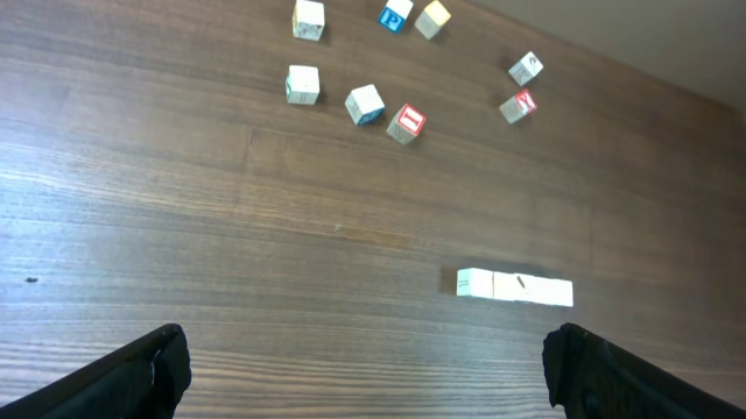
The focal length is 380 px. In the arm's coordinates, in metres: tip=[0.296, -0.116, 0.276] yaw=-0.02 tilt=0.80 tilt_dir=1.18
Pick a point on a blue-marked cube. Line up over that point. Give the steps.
Blue-marked cube: pixel (364, 104)
Spot straight below the gripper: (264, 323)
Offset right in the image: about 0.083 m
Offset up in the image: about 0.236 m
Image right, in the arm's axes = (cos(yaw), sin(yaw)) = (cos(-0.02), sin(-0.02)) = (1.000, -0.020)
Image up, in the arm's axes = (-sin(yaw), cos(yaw)) = (0.020, 1.000)
Move = offset right * image right + offset up * image up = 0.083 * (1.000, -0.020) + 0.236 * (0.020, 1.000) = (0.088, 0.234) m
New position = tip + move = (0.296, -0.116) + (0.088, 0.234) = (0.384, 0.118) m
Distance to move = sqrt(0.088^2 + 0.234^2) = 0.250 m
Already lined up (within 0.02 m)? 0.250 >= 0.02, so no
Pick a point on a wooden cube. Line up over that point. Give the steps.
Wooden cube: pixel (309, 22)
Spot straight below the gripper: (264, 323)
Offset right in the image: about 0.016 m
Offset up in the image: about 0.324 m
Image right, in the arm's axes = (cos(yaw), sin(yaw)) = (cos(-0.02), sin(-0.02)) = (1.000, -0.020)
Image up, in the arm's axes = (-sin(yaw), cos(yaw)) = (0.020, 1.000)
Move = offset right * image right + offset up * image up = 0.016 * (1.000, -0.020) + 0.324 * (0.020, 1.000) = (0.022, 0.324) m
New position = tip + move = (0.296, -0.116) + (0.022, 0.324) = (0.318, 0.208) m
Distance to move = sqrt(0.022^2 + 0.324^2) = 0.325 m
Already lined up (within 0.02 m)? 0.325 >= 0.02, so no
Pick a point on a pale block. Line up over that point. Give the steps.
Pale block: pixel (301, 82)
Spot straight below the gripper: (264, 323)
Offset right in the image: about 0.012 m
Offset up in the image: about 0.246 m
Image right, in the arm's axes = (cos(yaw), sin(yaw)) = (cos(-0.02), sin(-0.02)) = (1.000, -0.020)
Image up, in the arm's axes = (-sin(yaw), cos(yaw)) = (0.020, 1.000)
Move = offset right * image right + offset up * image up = 0.012 * (1.000, -0.020) + 0.246 * (0.020, 1.000) = (0.017, 0.246) m
New position = tip + move = (0.296, -0.116) + (0.017, 0.246) = (0.313, 0.130) m
Distance to move = sqrt(0.017^2 + 0.246^2) = 0.247 m
Already lined up (within 0.02 m)? 0.247 >= 0.02, so no
